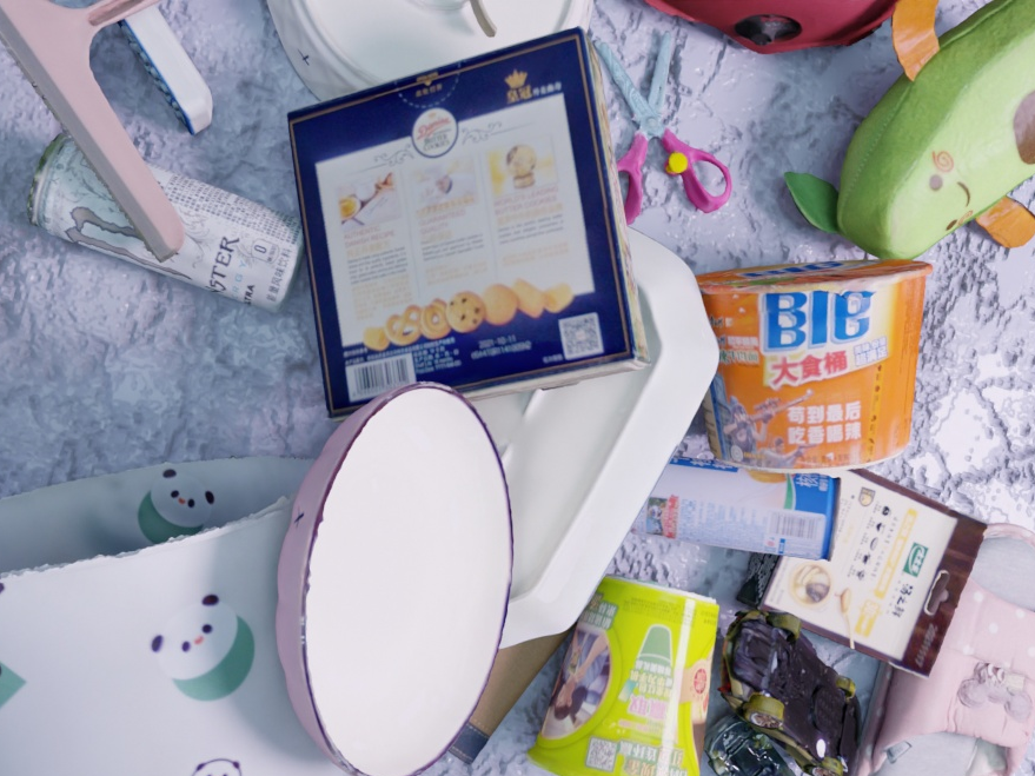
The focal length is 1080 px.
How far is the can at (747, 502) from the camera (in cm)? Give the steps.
Opposite edges: (649, 495), (833, 518)
Real size: about 11.6 cm
Size in the image = sqrt((833 - 649)^2 + (518 - 495)^2) = 185 px
Distance from the camera = focal length * real size / size in the image = 1080 * 11.6 / 185 = 67.7 cm
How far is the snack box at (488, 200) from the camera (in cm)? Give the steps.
Opposite edges: (435, 69), (488, 395)
Real size: about 18.2 cm
Size in the image = sqrt((488 - 435)^2 + (395 - 69)^2) = 330 px
Distance from the camera = focal length * real size / size in the image = 1080 * 18.2 / 330 = 59.6 cm
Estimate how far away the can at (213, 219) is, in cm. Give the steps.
Opposite edges: (34, 175), (297, 266)
Real size: about 16.0 cm
Size in the image = sqrt((297 - 34)^2 + (266 - 175)^2) = 278 px
Distance from the camera = focal length * real size / size in the image = 1080 * 16.0 / 278 = 62.2 cm
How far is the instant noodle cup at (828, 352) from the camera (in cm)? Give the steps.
Opposite edges: (697, 283), (926, 283)
Real size: about 14.0 cm
Size in the image = 926 - 697 = 229 px
Distance from the camera = focal length * real size / size in the image = 1080 * 14.0 / 229 = 66.0 cm
